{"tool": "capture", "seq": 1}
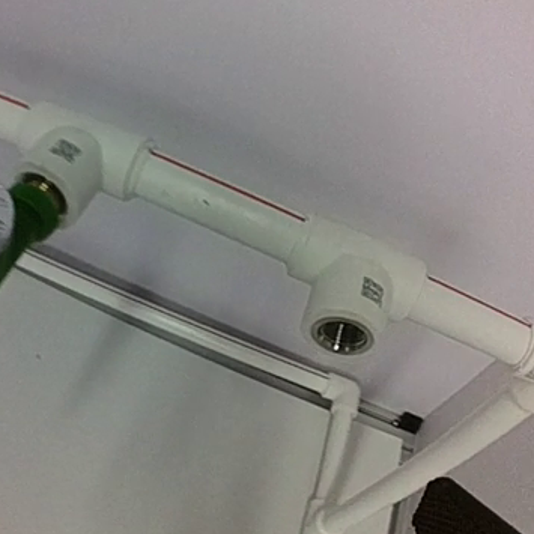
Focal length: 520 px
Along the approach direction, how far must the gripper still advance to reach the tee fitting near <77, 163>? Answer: 15 centimeters
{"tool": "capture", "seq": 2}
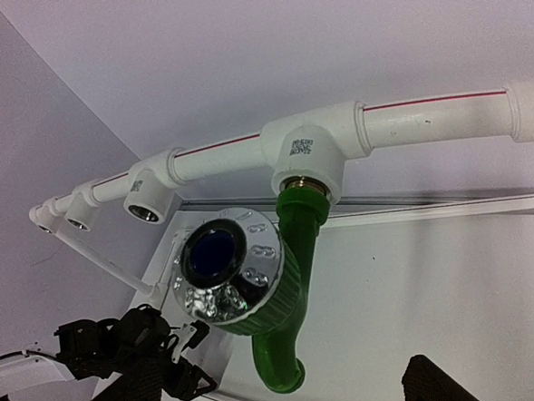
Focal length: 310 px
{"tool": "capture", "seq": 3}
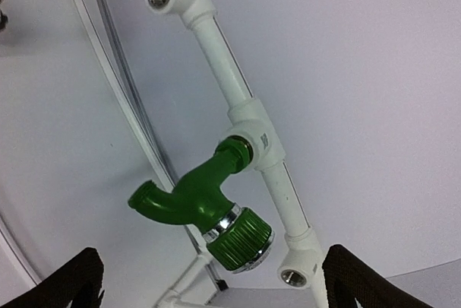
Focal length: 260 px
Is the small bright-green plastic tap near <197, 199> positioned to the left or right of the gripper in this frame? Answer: left
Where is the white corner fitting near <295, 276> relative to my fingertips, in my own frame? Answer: 8 centimeters right, 14 centimeters down, 8 centimeters forward
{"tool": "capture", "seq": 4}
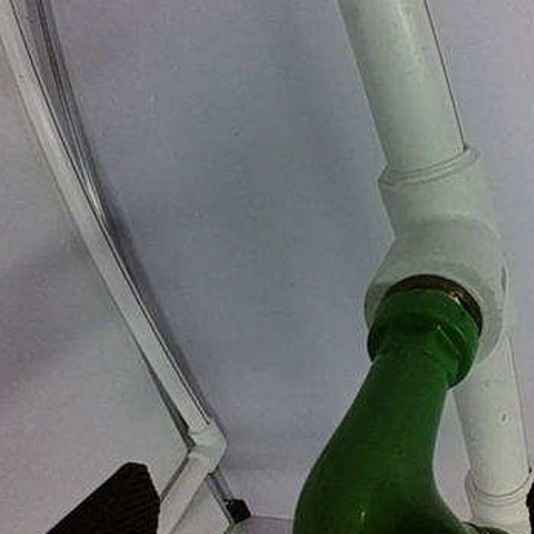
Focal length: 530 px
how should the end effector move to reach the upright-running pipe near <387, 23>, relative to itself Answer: 1 centimeter right, 7 centimeters up, 9 centimeters forward
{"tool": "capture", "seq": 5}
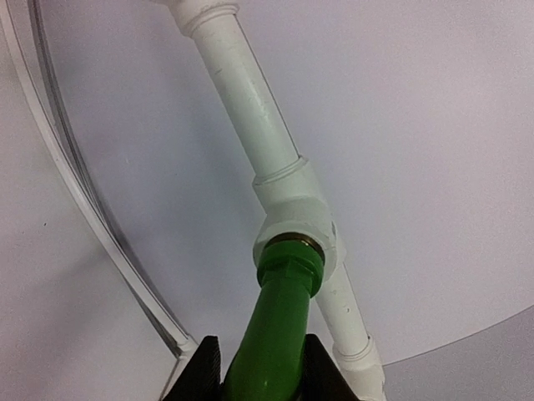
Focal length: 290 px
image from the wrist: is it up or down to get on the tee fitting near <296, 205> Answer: up
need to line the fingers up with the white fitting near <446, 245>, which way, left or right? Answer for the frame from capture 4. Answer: right
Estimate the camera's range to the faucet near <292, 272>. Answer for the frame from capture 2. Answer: 11 centimeters
